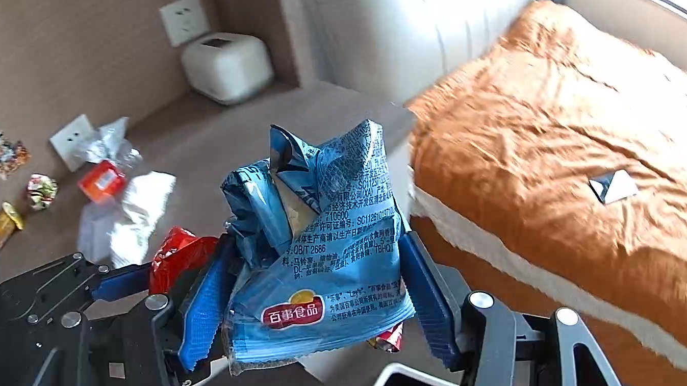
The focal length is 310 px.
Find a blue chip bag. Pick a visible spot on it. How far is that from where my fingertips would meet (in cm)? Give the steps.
Where the fingertips would meet: pixel (321, 249), depth: about 12.9 cm
Blue chip bag: pixel (324, 289), depth: about 9.7 cm
Forward = object depth - fingertip depth = 9.7 - 12.9 = -3.2 cm
Right of the fingertips: about 0.1 cm
Down from the fingertips: about 0.5 cm
Total distance = sqrt(forward^2 + right^2 + down^2) = sqrt((-3.2)^2 + 0.1^2 + 0.5^2) = 3.2 cm
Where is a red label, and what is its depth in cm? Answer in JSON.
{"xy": [287, 314], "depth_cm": 9.5}
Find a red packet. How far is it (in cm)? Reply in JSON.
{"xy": [182, 250], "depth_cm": 14.4}
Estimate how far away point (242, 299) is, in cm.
9.5
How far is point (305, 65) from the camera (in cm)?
48.8
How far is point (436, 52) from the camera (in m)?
0.76
